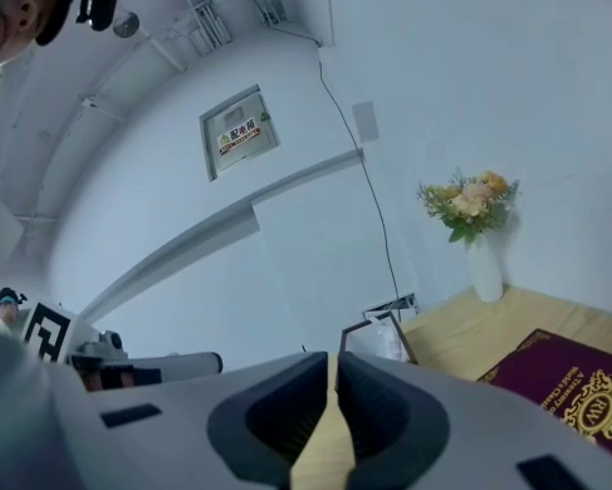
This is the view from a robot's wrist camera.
- point (215, 165) vs point (382, 283) depth delta: 9 inches
- point (206, 142) distance from viewpoint: 46 inches
- farther item, point (406, 87) vs point (162, 264): Point (162, 264)
- sensor-to-point (251, 287) distance: 45 inches
- measured depth of point (432, 235): 28 inches
